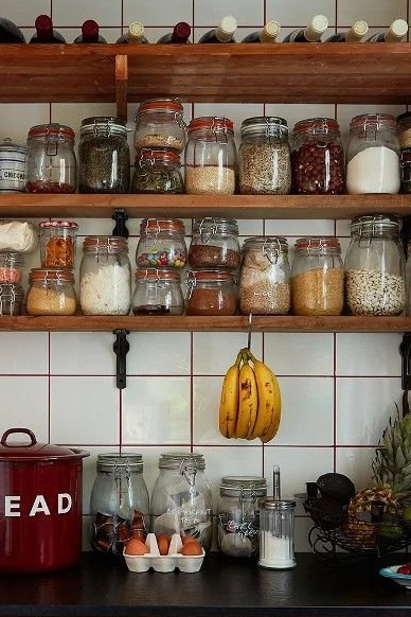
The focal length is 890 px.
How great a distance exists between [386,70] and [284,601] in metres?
1.23

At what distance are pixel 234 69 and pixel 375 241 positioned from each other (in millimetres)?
527

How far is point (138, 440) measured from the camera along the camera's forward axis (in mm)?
2283

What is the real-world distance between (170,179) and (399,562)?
3.45ft

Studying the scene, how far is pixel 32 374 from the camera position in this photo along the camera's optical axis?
7.50ft

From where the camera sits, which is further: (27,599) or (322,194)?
(322,194)

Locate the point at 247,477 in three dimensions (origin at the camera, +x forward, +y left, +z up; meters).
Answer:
(2.24, -0.11, -0.43)

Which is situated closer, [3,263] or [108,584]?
[108,584]

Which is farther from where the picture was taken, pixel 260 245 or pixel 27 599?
pixel 260 245

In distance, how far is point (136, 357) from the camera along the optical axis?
2300mm

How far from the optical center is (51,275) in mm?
2141

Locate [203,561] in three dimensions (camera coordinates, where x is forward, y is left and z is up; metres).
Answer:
(2.07, 0.00, -0.60)

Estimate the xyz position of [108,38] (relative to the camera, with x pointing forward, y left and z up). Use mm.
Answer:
(2357, 253, 695)

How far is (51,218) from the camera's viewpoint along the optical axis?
7.43 feet

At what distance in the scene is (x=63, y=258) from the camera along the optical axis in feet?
7.18

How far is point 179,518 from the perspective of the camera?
209 centimetres

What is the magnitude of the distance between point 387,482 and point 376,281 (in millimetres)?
485

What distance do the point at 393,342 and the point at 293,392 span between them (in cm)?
29

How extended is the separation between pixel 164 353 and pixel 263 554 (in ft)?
1.89

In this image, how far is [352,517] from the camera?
202 cm

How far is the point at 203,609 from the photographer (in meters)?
1.69
